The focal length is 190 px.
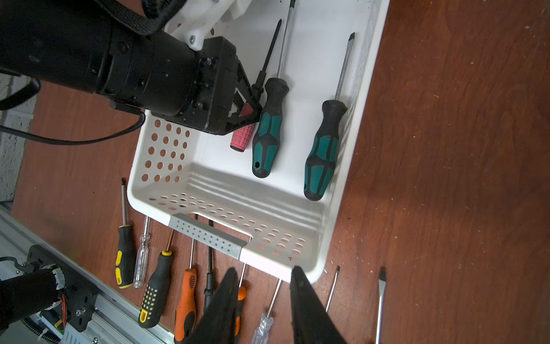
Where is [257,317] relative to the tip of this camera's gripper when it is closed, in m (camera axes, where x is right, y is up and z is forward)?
(-0.008, -0.120, 0.140)

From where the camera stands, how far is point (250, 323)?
0.777 ft

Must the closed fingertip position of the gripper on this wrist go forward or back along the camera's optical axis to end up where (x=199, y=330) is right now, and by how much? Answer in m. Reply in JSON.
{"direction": "back", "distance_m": 0.035}

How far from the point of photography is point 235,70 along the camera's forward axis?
162 mm

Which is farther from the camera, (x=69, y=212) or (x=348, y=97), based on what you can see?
(x=69, y=212)

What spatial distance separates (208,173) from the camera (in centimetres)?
26.9

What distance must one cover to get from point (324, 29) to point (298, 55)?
40mm

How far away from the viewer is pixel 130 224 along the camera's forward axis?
31.5 centimetres

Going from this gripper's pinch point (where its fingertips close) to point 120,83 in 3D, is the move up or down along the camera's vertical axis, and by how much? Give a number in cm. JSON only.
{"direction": "up", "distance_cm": 10.0}

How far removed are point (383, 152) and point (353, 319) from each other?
16.7 centimetres

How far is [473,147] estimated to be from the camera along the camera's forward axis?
18.3 cm

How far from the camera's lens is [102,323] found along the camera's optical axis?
31.6 cm

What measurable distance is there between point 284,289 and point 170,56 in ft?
0.798

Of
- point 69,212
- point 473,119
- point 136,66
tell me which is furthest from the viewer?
point 69,212

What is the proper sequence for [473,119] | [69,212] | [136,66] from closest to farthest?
[136,66] → [473,119] → [69,212]

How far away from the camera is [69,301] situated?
33.0 cm

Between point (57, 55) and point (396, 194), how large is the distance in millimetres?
271

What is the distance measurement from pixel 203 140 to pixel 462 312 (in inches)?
12.93

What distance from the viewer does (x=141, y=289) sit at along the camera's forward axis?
0.977 ft

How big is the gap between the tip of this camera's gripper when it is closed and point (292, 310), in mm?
19

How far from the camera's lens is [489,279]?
6.78 inches

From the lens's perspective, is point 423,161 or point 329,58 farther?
point 329,58

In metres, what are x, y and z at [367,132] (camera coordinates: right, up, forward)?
(0.113, 0.036, 0.211)

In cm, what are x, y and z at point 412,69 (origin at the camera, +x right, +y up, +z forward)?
(15.5, 9.7, 20.2)

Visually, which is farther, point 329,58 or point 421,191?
point 329,58

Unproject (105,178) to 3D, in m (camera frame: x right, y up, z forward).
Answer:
(-0.281, -0.017, 0.340)

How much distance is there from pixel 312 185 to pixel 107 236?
35.5 centimetres
